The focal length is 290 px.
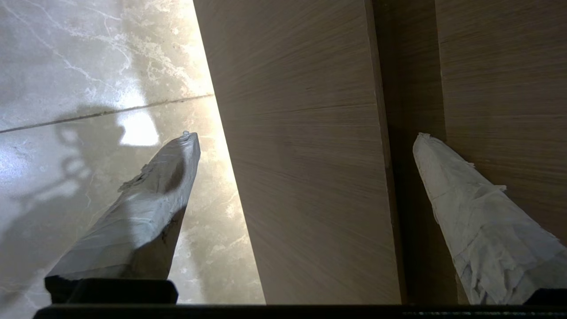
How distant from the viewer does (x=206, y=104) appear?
1.830 feet

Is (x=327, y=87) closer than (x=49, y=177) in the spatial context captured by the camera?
Yes

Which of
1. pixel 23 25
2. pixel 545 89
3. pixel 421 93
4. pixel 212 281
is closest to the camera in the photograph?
pixel 545 89

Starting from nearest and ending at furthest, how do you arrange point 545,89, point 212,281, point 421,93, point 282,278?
point 545,89 < point 421,93 < point 282,278 < point 212,281

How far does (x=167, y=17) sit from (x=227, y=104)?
311mm

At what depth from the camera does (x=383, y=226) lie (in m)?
0.150

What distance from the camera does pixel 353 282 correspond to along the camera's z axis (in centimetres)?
19.4

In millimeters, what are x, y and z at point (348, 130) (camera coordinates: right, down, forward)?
(34, -16, 153)

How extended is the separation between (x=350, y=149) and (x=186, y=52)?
0.476m

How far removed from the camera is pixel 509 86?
3.69 inches

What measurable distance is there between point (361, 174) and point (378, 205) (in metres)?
0.018

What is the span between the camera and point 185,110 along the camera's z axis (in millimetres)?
542

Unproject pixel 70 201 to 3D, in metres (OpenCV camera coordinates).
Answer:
(-0.358, 0.068, 0.474)

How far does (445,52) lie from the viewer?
10.8cm

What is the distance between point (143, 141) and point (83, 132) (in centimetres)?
9.2

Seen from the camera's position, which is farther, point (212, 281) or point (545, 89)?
point (212, 281)

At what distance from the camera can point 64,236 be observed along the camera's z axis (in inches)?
18.71

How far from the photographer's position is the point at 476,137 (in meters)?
0.108

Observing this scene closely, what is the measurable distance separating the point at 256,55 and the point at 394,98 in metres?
0.122

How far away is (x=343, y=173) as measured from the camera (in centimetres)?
16.7

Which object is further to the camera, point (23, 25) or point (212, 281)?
point (212, 281)

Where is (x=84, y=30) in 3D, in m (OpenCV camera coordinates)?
(-0.322, -0.210, 0.456)

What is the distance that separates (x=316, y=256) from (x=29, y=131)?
1.593 ft
